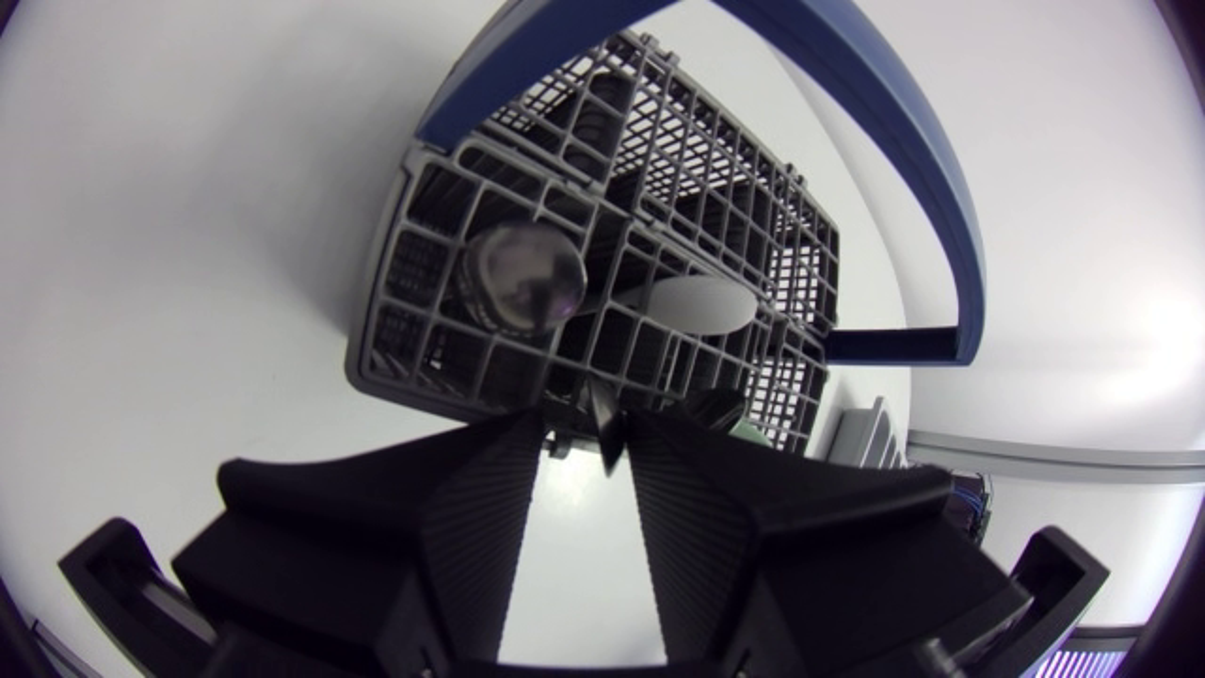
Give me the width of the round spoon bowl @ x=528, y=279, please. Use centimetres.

That'd be about 3.1 cm.

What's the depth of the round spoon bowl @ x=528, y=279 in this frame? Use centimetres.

Approximately 9.9 cm.

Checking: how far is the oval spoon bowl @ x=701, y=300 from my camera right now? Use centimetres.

Somewhere near 12.4 cm.

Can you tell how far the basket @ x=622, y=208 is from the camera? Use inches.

5.2 in, roughly.

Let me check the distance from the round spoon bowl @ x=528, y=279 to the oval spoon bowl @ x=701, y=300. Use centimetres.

Looks like 5.4 cm.

